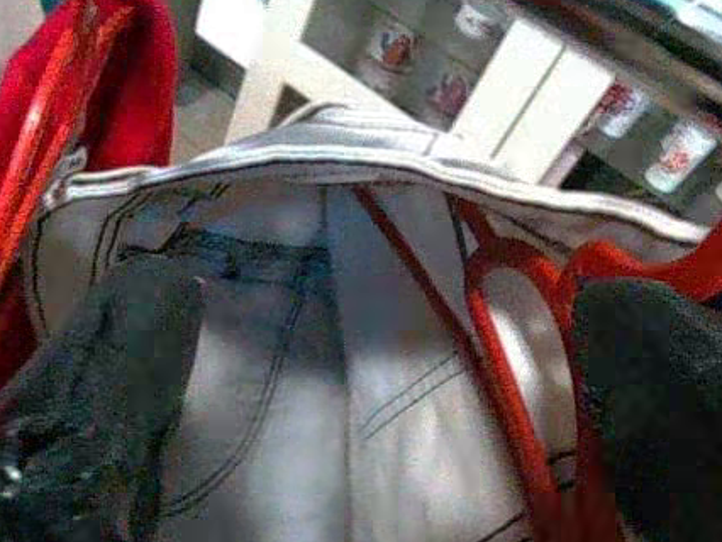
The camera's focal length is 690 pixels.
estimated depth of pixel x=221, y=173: 14.5 cm
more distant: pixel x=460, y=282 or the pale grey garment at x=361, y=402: the pale grey garment at x=361, y=402
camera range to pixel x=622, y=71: 10.4 cm
